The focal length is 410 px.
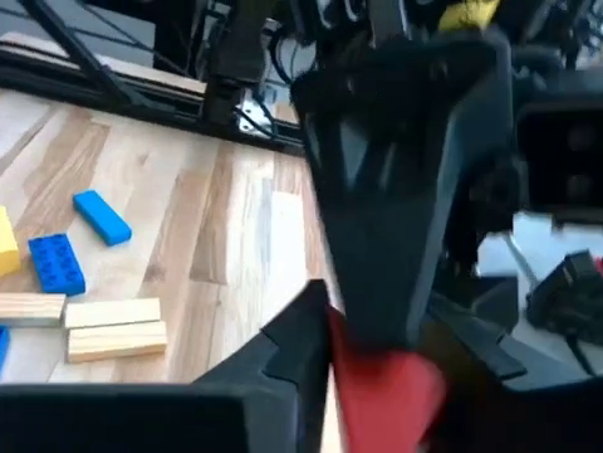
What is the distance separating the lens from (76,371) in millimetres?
343

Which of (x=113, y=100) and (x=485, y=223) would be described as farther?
(x=113, y=100)

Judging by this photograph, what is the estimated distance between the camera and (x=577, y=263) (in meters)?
1.586

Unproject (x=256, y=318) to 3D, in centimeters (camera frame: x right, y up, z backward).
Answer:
(-4.5, -9.6, -42.7)

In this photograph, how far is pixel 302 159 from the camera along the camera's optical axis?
2.229ft

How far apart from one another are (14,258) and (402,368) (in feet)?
1.348

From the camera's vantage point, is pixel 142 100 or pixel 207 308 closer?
pixel 207 308

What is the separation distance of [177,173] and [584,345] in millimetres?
2045

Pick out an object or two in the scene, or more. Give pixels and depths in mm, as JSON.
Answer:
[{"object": "red brick", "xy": [391, 385], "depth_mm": 81}]

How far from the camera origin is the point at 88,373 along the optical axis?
1.131 feet

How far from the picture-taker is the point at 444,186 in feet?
0.305

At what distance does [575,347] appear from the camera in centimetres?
179.4

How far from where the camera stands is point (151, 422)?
0.036 meters

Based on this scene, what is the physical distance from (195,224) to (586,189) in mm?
427

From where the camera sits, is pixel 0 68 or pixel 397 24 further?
pixel 0 68

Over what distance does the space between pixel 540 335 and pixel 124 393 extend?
84.31 inches

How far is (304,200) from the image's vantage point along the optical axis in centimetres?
59.9

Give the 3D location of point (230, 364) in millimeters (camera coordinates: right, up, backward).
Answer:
(-11, -21, -64)
